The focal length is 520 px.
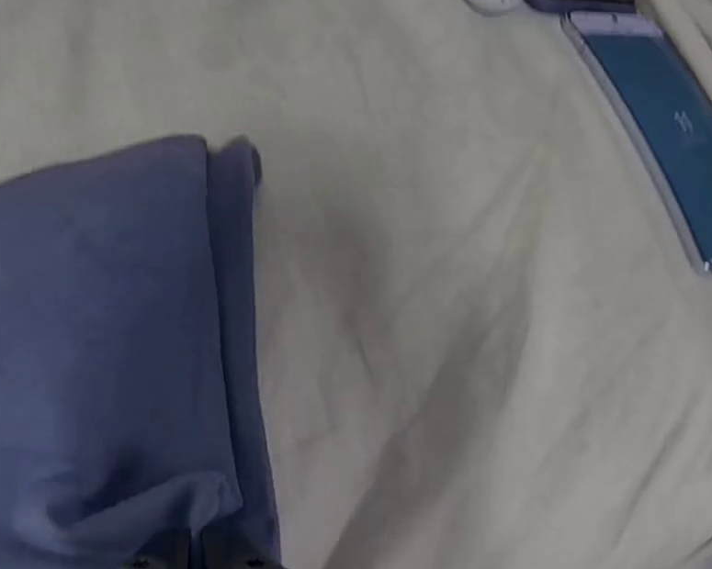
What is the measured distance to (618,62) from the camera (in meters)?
0.237

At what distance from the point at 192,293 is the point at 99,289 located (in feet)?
0.098

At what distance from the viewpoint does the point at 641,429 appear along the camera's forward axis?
6.66 inches

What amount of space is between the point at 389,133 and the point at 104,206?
10.9 centimetres

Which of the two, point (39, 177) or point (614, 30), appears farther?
point (614, 30)

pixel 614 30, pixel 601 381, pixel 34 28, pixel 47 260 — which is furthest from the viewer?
pixel 614 30

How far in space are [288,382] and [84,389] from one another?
6.3 cm

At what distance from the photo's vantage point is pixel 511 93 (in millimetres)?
217

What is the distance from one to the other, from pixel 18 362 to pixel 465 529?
149 mm

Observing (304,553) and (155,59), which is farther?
(155,59)

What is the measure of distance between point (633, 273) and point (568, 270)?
3.1cm

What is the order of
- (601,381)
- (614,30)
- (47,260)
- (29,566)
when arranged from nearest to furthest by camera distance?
(29,566) < (47,260) < (601,381) < (614,30)

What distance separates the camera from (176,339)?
151mm

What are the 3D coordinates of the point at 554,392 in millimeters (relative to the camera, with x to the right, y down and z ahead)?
(68, 34, 169)

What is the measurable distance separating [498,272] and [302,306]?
70 mm

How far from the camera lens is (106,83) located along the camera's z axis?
18.8 cm

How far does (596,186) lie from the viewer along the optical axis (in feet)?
0.670

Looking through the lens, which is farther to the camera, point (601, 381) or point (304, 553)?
point (601, 381)

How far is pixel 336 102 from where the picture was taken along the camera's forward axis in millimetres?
200

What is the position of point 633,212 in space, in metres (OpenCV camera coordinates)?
(0.117, -0.030, 0.203)

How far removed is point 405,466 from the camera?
0.502ft

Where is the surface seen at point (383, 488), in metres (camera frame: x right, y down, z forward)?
(0.010, 0.060, 0.149)

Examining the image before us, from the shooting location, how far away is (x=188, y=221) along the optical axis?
0.162 m
